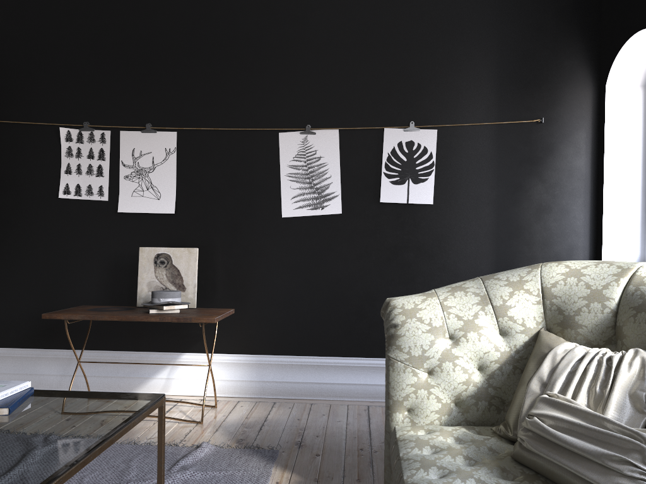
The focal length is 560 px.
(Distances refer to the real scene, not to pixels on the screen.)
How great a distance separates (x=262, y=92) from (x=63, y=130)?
160cm

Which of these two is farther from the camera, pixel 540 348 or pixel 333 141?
pixel 333 141

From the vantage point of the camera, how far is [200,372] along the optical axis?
14.4 ft

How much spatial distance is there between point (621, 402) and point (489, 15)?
330 centimetres

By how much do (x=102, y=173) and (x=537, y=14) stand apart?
356 centimetres

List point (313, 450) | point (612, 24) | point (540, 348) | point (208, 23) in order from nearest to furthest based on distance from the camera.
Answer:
point (540, 348)
point (313, 450)
point (612, 24)
point (208, 23)

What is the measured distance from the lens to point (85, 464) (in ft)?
5.29

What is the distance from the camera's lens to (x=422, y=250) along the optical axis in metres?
4.28

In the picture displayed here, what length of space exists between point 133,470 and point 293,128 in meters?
2.65

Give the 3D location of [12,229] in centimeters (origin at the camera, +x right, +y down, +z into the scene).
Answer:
(-248, -19, 448)

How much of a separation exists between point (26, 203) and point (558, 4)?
4407 mm

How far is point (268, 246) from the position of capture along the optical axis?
14.3ft

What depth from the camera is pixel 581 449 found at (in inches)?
63.1

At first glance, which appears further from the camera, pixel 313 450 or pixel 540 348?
pixel 313 450

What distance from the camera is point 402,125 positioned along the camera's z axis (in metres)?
4.29

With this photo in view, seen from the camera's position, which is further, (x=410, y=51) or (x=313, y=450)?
(x=410, y=51)

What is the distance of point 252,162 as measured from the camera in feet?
14.3

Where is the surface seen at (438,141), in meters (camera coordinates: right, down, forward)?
(0.88, -0.85, 4.27)

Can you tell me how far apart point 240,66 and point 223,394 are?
256 cm

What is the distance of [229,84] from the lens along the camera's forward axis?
436 cm

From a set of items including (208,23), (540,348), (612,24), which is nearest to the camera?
(540,348)

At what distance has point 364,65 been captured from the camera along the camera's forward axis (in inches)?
169

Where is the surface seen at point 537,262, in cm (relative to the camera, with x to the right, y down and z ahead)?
(162, 7, 423)
